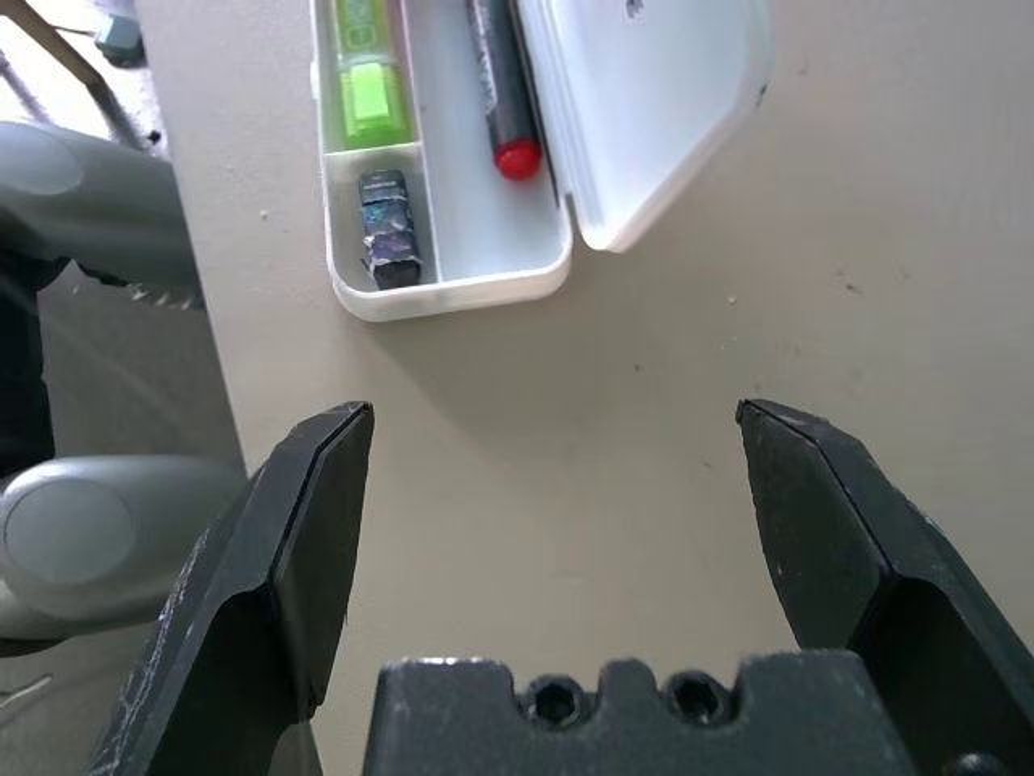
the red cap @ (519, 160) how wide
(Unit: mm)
17 millimeters
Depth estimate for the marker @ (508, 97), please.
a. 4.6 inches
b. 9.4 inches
b.
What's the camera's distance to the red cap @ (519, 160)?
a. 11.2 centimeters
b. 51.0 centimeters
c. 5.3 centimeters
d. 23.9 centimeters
d.
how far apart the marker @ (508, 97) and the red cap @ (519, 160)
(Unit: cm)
2.5 centimeters
